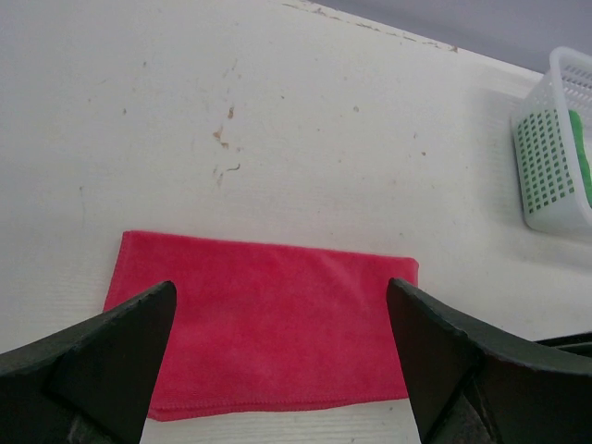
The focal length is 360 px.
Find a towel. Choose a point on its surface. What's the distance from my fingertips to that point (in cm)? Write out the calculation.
Where the fingertips would meet: pixel (282, 284), depth ≈ 14.8 cm
Towel: pixel (282, 327), depth ≈ 34.0 cm
Ahead = object depth − fingertip depth = 34.0 − 14.8 = 19.2 cm
Right of the fingertips ≈ -1.0 cm
Down from the fingertips ≈ 7.3 cm
Total distance = √(ahead² + right² + down²) = √(19.2² + (-1.0)² + 7.3²) = 20.6 cm
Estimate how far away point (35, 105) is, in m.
0.33
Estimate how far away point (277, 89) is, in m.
0.43
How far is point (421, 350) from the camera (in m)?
0.11
